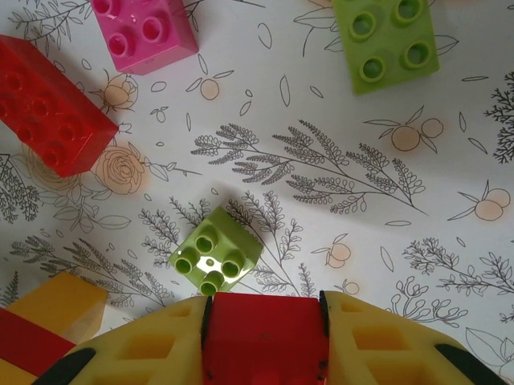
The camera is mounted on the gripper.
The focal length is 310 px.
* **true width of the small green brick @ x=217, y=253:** 3.6 cm
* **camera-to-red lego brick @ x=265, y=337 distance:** 7.7 cm
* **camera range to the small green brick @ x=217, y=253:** 14.3 cm
